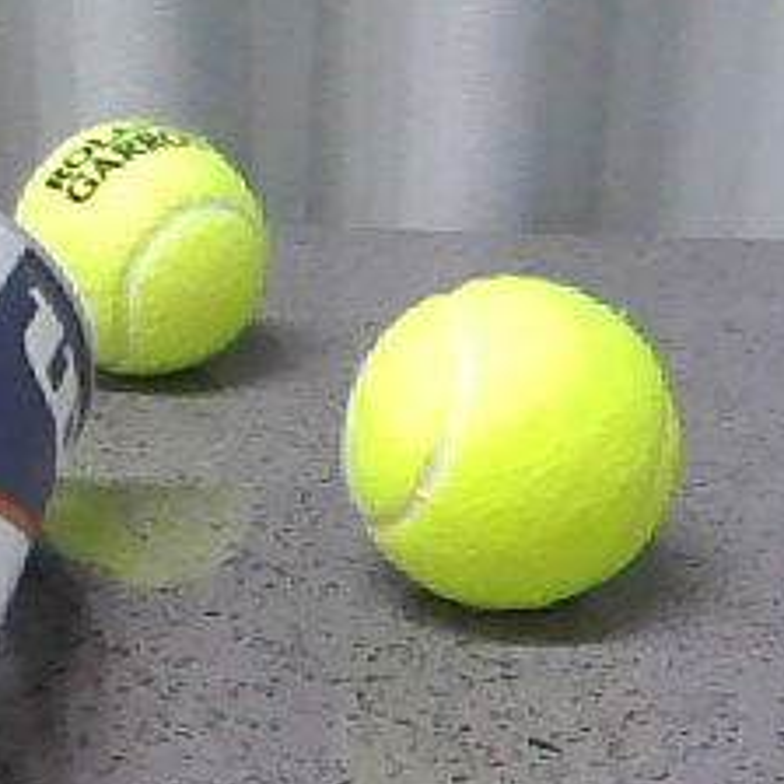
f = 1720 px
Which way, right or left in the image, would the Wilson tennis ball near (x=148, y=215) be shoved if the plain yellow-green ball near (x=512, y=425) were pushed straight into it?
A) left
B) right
A
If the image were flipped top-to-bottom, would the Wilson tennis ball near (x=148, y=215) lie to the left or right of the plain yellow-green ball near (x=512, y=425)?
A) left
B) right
A
